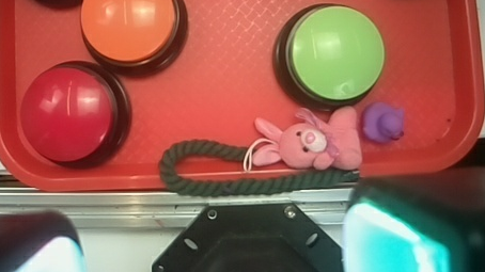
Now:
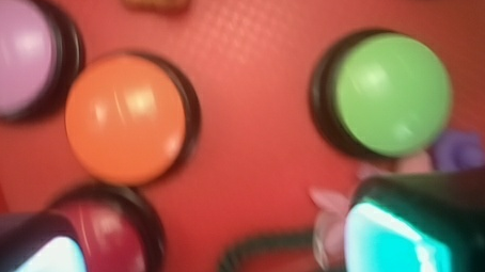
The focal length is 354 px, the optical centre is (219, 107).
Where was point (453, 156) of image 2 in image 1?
[377, 121]
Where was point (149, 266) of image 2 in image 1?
[110, 138]
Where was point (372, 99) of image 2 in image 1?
[318, 50]
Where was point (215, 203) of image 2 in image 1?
[177, 107]
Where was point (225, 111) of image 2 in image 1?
[206, 39]
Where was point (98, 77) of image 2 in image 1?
out of view
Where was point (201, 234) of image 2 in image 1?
[159, 129]
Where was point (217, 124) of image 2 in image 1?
[197, 46]
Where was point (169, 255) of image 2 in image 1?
[129, 139]
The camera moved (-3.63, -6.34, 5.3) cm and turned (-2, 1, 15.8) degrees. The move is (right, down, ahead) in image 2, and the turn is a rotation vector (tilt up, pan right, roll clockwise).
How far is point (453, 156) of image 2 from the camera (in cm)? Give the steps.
Same point in image 1: (377, 121)
Lens distortion: too large to triangulate
Depth ≈ 22.2 cm
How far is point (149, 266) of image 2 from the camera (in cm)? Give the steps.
Same point in image 1: (110, 138)
Lens distortion: small
Without the rotation = (110, 138) rotated by (2, -1, -15.8) degrees = (115, 155)
Shift in y = 155 − 266 = -111 px
Pixels from centre = 155 − 107 = 48 px
Depth = (focal length × move down − pixels from centre × move ahead) ÷ shift = (354 × (-6.34) − 48 × 5.3) ÷ (-111) = (-2244.36 − 254.4) ÷ (-111) = -2498.76 ÷ (-111) = 22.5 cm
